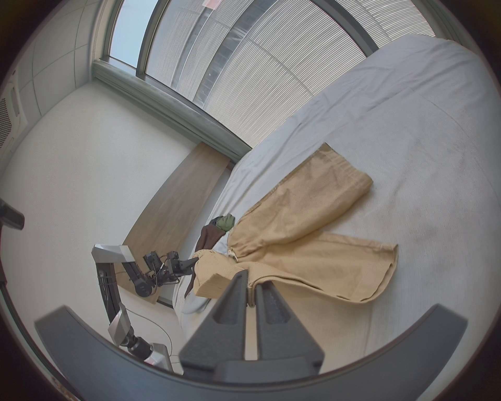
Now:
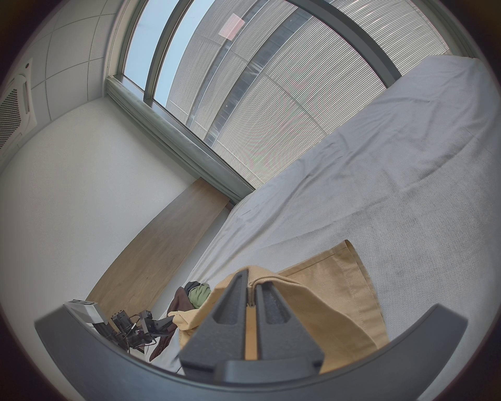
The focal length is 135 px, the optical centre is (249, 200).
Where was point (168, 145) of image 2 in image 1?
[167, 115]
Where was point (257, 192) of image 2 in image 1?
[256, 148]
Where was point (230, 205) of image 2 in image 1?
[231, 164]
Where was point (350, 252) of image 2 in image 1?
[327, 147]
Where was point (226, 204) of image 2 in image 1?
[227, 164]
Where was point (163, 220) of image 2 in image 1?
[174, 182]
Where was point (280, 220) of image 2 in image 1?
[282, 154]
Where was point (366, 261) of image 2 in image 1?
[336, 150]
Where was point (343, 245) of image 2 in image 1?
[323, 146]
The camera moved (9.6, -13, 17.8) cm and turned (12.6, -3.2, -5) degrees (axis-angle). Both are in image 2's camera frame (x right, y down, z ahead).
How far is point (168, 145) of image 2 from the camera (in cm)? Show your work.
Same point in image 1: (167, 115)
Lens distortion: too large to triangulate
Depth by eye: about 117.3 cm
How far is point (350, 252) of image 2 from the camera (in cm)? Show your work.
Same point in image 1: (327, 147)
Lens distortion: too large to triangulate
Depth by eye: about 16.3 cm
